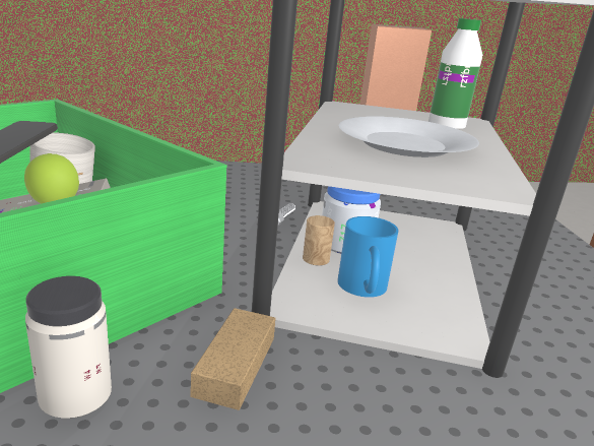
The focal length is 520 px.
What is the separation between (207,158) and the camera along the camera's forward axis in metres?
0.608

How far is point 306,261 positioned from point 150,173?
0.799ft

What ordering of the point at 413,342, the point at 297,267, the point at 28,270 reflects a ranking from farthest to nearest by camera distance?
1. the point at 297,267
2. the point at 413,342
3. the point at 28,270

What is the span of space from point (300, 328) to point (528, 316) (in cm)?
30.4

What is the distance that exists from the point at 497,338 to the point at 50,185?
50.7 cm

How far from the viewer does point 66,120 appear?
0.799 metres

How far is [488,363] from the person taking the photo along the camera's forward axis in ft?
1.844

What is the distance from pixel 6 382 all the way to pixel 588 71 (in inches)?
22.47

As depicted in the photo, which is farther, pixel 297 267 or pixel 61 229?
pixel 297 267

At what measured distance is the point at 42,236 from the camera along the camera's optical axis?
0.448 meters

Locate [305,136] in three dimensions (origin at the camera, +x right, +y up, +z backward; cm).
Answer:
(1.0, 10.7, -65.8)

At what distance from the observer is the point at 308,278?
0.696 metres

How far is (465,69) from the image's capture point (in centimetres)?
74.0

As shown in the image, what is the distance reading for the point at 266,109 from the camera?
503 mm

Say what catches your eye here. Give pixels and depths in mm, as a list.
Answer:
- plate [408,136]: 687 mm
- cylinder [318,240]: 716 mm
- jar [68,345]: 412 mm
- bottle [457,76]: 744 mm

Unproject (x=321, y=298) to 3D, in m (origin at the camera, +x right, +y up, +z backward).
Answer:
(0.030, -0.094, -0.655)

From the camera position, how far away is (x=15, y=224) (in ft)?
1.400
